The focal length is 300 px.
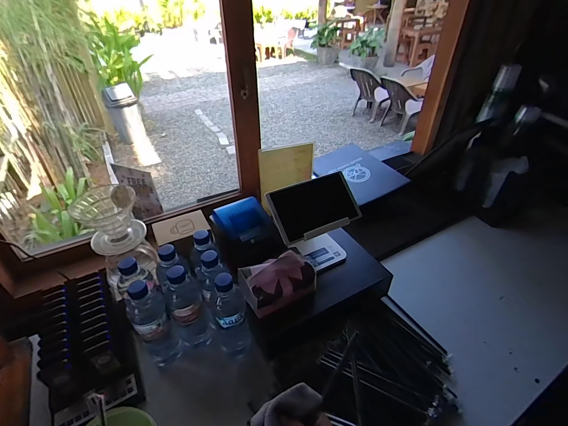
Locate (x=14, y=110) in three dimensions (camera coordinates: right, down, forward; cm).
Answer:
(-192.8, -73.2, 217.5)

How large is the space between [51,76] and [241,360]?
2612mm

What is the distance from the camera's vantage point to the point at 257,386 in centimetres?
59.3

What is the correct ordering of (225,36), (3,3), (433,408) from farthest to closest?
(3,3), (225,36), (433,408)

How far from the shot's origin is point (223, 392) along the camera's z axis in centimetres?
59.0

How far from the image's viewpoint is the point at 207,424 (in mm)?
546

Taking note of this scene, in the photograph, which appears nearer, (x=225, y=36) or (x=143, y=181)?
(x=225, y=36)

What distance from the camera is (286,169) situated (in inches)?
31.35

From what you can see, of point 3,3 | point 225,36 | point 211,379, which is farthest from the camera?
point 3,3

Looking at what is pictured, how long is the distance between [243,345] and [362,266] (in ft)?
1.068

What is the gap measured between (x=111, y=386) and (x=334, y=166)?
2.894 ft

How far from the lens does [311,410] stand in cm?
43.9

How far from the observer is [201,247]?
0.625 metres

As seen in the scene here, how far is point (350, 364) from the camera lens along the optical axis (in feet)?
1.903

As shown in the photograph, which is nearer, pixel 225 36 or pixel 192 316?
pixel 192 316

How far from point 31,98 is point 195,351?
97.91 inches

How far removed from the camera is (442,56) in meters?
1.024

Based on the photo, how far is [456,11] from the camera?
94.6cm

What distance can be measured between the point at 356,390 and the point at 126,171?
790 mm

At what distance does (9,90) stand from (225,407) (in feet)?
8.691

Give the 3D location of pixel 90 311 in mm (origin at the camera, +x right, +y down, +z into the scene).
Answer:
(-390, 198, 613)

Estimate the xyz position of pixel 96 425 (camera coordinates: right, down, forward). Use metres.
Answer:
(-0.262, 0.296, 0.425)

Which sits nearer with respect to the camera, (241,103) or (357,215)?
(357,215)
